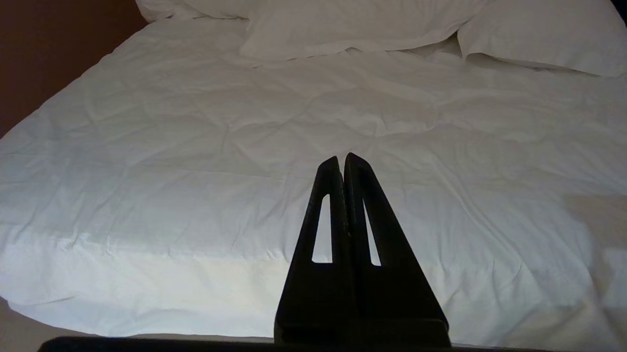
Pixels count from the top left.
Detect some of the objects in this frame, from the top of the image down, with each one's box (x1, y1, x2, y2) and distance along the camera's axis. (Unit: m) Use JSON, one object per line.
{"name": "white pillow", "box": [458, 0, 627, 77], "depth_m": 0.786}
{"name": "white pillow", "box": [240, 0, 492, 60], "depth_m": 0.905}
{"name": "white bed sheet", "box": [0, 19, 627, 350], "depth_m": 0.558}

